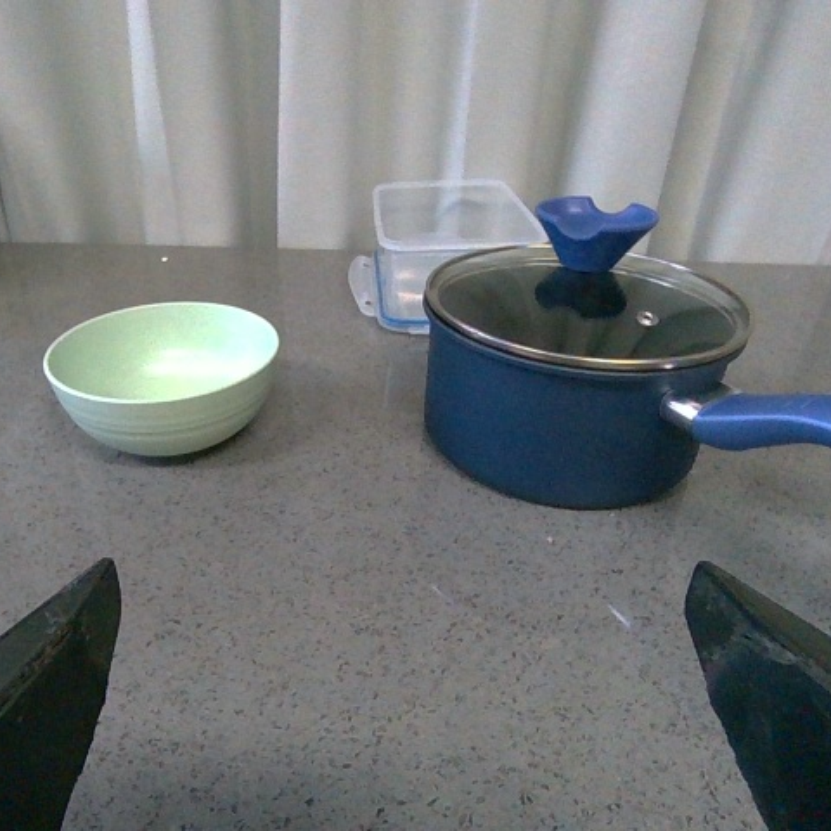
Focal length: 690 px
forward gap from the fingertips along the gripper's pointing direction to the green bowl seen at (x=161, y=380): 33 cm
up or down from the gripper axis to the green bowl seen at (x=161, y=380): down
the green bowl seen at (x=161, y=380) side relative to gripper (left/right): left
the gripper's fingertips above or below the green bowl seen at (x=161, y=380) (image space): below
